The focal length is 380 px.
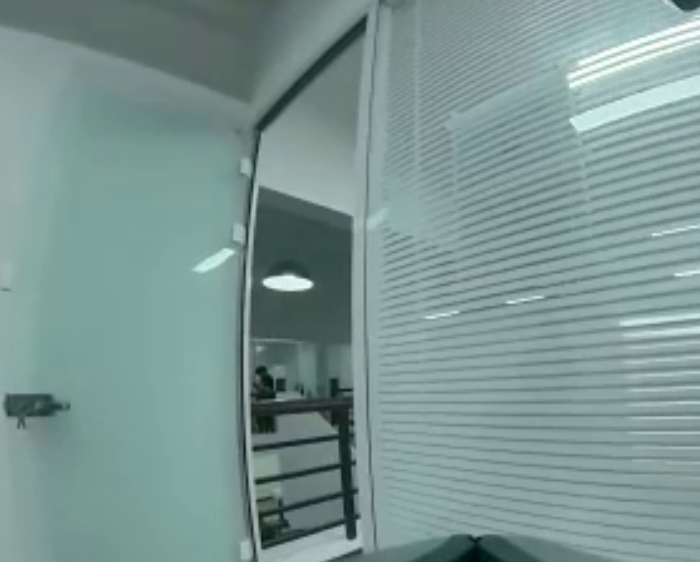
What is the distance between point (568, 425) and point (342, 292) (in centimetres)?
232.0

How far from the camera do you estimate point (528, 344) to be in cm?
61.2

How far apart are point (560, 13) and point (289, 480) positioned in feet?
7.392

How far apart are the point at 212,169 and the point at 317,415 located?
1.418 meters

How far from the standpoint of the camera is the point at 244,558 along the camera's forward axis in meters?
1.391

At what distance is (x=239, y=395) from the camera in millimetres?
1596

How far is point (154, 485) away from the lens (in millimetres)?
1305

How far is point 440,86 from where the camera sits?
0.915 metres

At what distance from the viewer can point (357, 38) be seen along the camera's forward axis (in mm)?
1337

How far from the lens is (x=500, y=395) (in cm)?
63.5

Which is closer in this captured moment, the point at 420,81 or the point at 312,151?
the point at 420,81

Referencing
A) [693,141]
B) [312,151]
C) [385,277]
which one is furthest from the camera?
[312,151]

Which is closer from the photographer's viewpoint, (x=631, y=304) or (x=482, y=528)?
(x=631, y=304)

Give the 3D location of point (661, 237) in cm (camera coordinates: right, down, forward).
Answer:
(46.9, -8.6, 45.8)

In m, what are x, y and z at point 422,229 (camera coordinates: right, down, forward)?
(0.163, -0.121, 0.864)

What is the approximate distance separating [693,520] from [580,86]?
797 millimetres

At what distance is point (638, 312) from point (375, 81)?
3.278 feet

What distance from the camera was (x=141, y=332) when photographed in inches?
56.63

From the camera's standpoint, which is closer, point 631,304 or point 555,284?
point 631,304

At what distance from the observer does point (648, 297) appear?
0.460 m

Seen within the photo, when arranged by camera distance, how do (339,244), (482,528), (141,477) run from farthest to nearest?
(339,244)
(141,477)
(482,528)

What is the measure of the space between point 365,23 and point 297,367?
6.342 ft

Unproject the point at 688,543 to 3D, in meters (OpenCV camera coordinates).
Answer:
(0.476, 0.384, 0.322)
